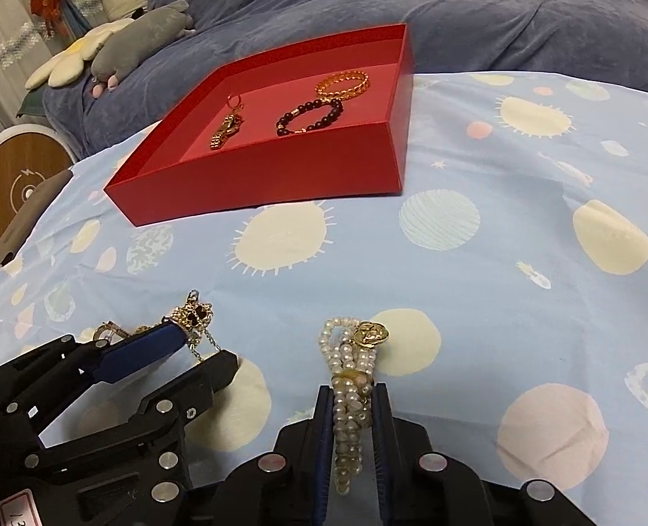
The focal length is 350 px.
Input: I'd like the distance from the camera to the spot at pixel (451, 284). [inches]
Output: Its depth is about 6.4 in.
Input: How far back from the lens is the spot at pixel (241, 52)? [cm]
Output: Its depth is about 75.1 cm.
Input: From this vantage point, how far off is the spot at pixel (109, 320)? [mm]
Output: Depth: 219 mm.
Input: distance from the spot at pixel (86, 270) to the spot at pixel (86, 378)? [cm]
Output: The distance is about 18.2 cm.
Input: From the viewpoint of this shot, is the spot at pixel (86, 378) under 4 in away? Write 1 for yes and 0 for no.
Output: 0
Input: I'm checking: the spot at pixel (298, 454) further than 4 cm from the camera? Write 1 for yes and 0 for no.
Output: 1
